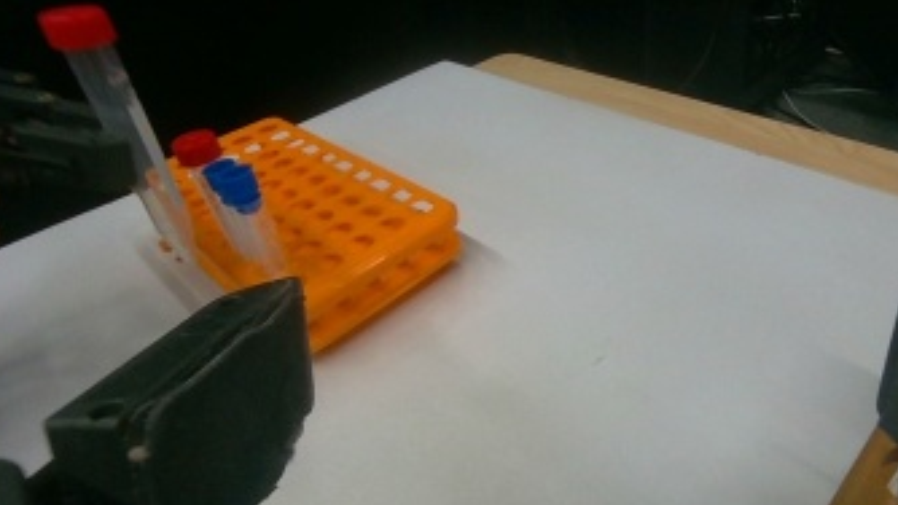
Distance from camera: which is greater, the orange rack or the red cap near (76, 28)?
The orange rack
